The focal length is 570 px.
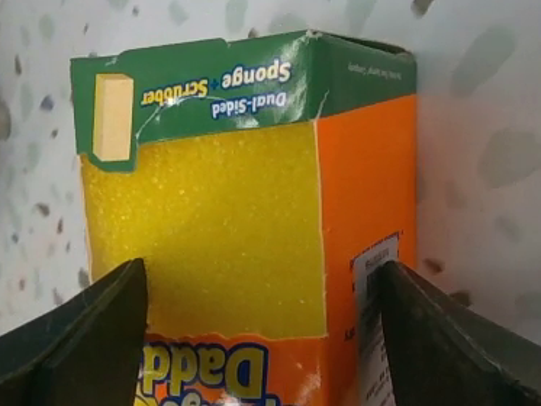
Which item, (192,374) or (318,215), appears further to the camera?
(192,374)

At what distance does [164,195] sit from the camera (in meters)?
0.136

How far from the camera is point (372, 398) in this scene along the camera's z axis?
0.134m

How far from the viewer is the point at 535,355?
0.276 ft

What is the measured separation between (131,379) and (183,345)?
0.014 metres

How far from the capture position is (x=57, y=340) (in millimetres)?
92

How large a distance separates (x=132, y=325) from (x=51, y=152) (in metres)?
0.227

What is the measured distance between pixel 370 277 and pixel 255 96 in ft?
0.164

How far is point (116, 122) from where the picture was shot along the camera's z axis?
14.4 centimetres

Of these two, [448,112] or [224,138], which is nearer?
[224,138]

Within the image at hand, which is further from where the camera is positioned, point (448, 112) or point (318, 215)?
point (448, 112)

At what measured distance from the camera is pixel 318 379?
11.5cm

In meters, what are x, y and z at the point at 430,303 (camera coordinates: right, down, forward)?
(0.031, 0.020, 0.111)

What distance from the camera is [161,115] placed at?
134 mm

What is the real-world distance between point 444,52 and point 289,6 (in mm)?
61

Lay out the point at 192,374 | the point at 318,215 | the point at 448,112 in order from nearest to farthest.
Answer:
the point at 318,215 < the point at 192,374 < the point at 448,112

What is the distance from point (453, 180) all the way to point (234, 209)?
6.9cm

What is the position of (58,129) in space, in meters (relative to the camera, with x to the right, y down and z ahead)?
(-0.119, -0.041, 0.319)

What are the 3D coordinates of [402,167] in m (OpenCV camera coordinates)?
(0.035, -0.010, 0.153)

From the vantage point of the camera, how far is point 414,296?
0.392ft

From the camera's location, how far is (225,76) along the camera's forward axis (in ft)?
0.402

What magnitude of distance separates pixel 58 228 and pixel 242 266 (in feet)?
0.792

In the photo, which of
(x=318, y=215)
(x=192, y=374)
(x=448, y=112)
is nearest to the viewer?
(x=318, y=215)
